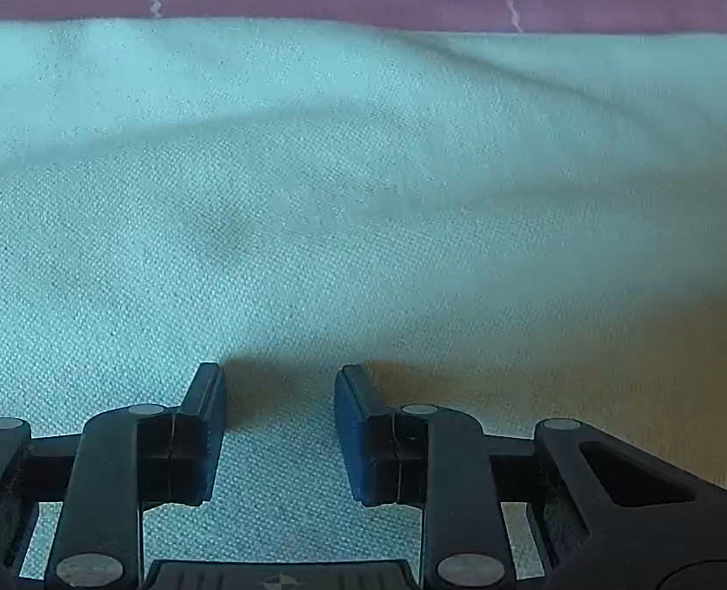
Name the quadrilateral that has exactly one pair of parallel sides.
A quadrilateral with exactly one pair of parallel sides is called a trapezoid, or a trapezium in British English.
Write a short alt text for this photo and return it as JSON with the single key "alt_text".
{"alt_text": "An open black robot gripper above a pale blue-green woven cloth, with a purple strip along the top edge"}
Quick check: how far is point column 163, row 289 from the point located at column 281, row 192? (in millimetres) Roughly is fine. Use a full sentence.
A straight line from point column 163, row 289 to the point located at column 281, row 192 would be 45 mm long.
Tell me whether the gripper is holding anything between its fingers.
No, nothing is between them.
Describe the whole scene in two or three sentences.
A dark two-fingered gripper reaches in from the bottom of the view with its jaws apart. Below it is a lightly wrinkled, pale blue-green woven fabric with a brownish shadow toward the lower right. A purple strip with thin, pale wavy marks runs along the top edge.
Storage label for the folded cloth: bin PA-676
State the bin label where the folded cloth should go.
The folded cloth should go in bin PA-676.
